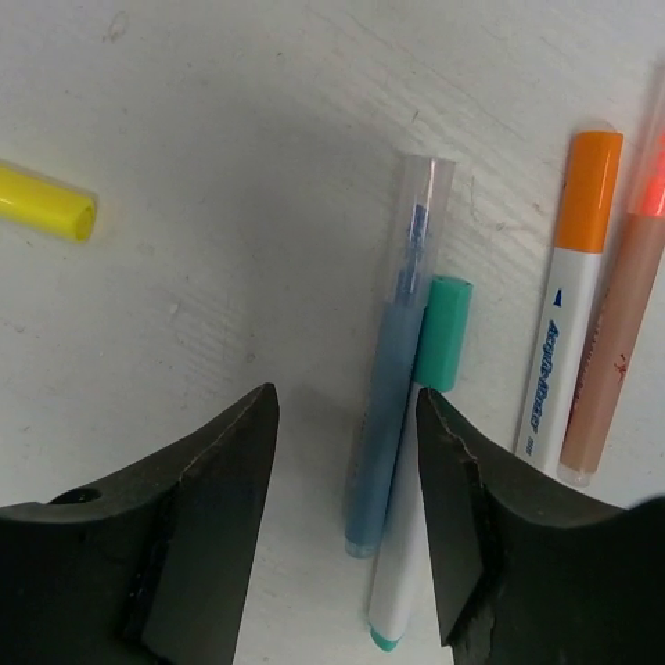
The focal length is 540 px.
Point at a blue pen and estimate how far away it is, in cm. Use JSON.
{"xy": [421, 200], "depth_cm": 14.1}
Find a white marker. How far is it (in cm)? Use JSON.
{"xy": [592, 176], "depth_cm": 13.8}
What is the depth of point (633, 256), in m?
0.143
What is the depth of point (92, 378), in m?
0.155
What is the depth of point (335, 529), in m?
0.173
